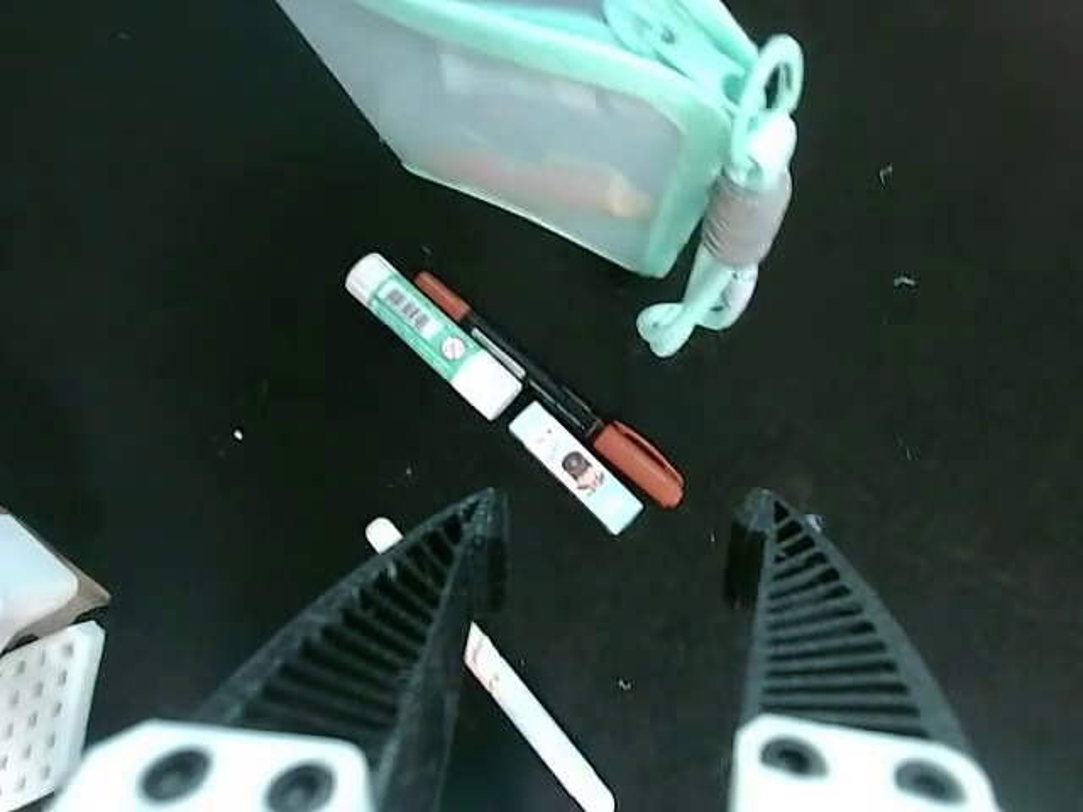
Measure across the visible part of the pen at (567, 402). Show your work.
True size: about 14.9 cm
Endpoints: (415, 277), (681, 495)
Apparent size = sqrt((681 - 415)^2 + (495 - 277)^2) = 344 px
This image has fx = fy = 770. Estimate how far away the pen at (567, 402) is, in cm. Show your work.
Depth = focal length * true size / apparent size = 770 * 14.9 / 344 = 33.4 cm
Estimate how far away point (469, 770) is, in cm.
29.9
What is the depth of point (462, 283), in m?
0.344
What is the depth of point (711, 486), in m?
0.329
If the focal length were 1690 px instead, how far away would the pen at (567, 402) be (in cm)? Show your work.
Depth = focal length * true size / apparent size = 1690 * 14.9 / 344 = 73.2 cm
